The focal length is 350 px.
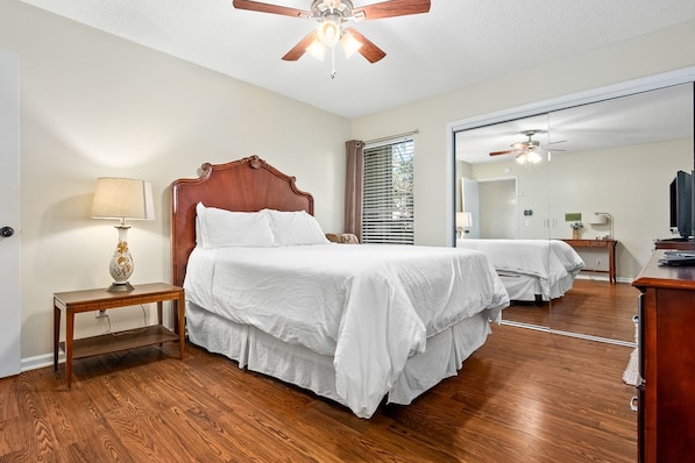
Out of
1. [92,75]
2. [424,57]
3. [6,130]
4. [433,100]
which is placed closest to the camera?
[6,130]

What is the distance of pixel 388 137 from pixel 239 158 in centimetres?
200

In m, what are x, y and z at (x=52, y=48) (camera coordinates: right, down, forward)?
(-2.22, -1.38, 2.57)

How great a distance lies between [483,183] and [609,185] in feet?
3.88

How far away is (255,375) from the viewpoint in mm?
2373

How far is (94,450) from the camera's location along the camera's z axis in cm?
155

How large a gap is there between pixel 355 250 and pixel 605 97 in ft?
8.70

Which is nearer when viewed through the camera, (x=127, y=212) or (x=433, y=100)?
(x=127, y=212)

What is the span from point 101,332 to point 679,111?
198 inches

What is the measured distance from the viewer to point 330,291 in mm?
1853

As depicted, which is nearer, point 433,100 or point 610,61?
point 610,61

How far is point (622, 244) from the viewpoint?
3303 mm

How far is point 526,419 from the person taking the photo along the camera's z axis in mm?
1832

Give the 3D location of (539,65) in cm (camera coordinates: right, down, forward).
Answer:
(189, -164, 343)

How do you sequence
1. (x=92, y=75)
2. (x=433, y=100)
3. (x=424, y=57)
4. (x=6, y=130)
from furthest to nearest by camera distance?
(x=433, y=100) > (x=424, y=57) > (x=92, y=75) > (x=6, y=130)

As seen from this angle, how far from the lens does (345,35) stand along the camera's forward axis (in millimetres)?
2403

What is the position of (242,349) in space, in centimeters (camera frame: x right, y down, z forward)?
(-74, 83, 246)

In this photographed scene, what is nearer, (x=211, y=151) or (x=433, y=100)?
(x=211, y=151)

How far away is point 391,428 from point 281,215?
94.8 inches

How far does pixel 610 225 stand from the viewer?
10.9 ft

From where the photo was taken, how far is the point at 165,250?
316cm

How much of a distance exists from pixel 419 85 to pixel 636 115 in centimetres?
202

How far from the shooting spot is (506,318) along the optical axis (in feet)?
12.5
